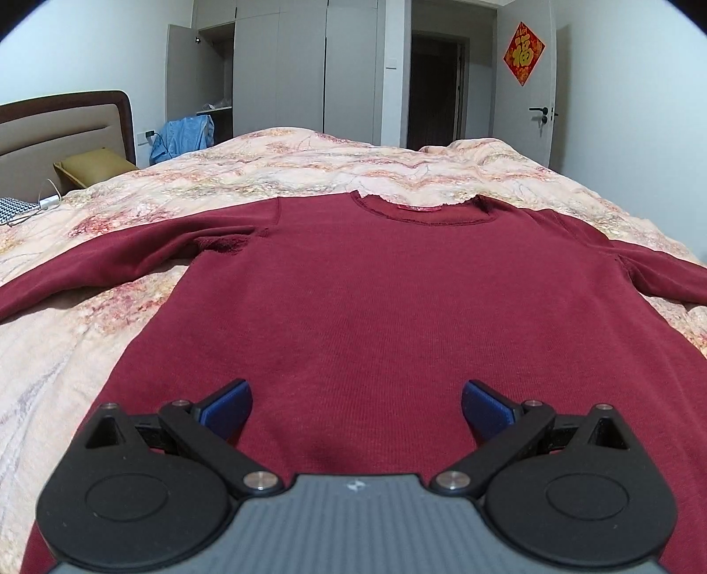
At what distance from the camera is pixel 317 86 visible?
2.283m

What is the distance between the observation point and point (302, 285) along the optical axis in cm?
21.3

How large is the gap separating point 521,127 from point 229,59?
295.6 cm

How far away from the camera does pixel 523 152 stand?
2063 millimetres

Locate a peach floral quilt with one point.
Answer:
(309, 164)

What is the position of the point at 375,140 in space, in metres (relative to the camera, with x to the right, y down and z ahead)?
(0.150, -1.406, 2.547)

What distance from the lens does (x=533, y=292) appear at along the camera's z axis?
8.42 inches

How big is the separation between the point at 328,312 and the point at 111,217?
1.515 ft

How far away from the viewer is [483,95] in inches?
119.96

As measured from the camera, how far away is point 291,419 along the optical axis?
124 millimetres

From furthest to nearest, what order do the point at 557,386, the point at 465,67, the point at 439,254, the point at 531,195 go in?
the point at 465,67 → the point at 531,195 → the point at 439,254 → the point at 557,386

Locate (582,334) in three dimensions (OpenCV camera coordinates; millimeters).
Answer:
(137, 17, 167)

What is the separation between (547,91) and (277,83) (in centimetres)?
211.0

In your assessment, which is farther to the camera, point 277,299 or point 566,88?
point 566,88

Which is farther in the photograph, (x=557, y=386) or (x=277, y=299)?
(x=277, y=299)

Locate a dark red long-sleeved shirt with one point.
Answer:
(381, 300)

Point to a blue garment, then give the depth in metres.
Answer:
(185, 136), 2.034 metres

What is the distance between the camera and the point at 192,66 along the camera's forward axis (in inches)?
84.77

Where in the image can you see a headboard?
(66,128)

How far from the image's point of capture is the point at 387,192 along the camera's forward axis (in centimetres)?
49.6

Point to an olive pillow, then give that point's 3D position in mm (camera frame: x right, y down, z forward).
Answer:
(92,170), at (-1250, -642, 1071)

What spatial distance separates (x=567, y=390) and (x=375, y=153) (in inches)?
43.92
